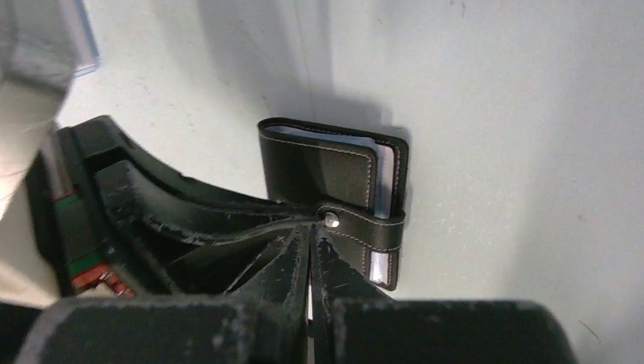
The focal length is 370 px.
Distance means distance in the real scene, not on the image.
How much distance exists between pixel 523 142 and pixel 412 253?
0.088 meters

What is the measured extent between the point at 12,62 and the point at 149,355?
64 millimetres

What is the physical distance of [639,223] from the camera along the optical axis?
149mm

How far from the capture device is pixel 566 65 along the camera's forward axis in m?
0.133

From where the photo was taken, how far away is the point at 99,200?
10.2cm

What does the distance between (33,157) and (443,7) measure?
0.461 ft

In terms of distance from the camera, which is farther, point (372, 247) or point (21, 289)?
point (372, 247)

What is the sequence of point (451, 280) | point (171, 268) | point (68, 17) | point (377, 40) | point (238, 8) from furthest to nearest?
point (68, 17), point (451, 280), point (238, 8), point (377, 40), point (171, 268)

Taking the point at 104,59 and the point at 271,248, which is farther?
the point at 104,59

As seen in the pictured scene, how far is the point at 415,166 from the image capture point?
0.183 metres

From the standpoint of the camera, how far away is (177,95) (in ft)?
0.776

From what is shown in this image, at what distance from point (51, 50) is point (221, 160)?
0.180 meters

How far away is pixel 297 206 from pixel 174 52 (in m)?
0.118

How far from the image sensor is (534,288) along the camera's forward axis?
0.186 meters

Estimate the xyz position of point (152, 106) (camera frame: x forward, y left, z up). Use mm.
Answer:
(254, 119, 53)

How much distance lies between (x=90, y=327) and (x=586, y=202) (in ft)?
0.585

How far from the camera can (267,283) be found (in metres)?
0.085

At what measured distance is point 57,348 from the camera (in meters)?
0.031

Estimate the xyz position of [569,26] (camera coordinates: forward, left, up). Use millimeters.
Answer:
(128, -84, 53)

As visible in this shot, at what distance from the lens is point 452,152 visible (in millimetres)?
170

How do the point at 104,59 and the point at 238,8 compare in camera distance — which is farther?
the point at 104,59

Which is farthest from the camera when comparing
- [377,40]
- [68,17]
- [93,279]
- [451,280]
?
[68,17]

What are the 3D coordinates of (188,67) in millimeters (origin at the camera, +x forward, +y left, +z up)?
(219, 80, 69)
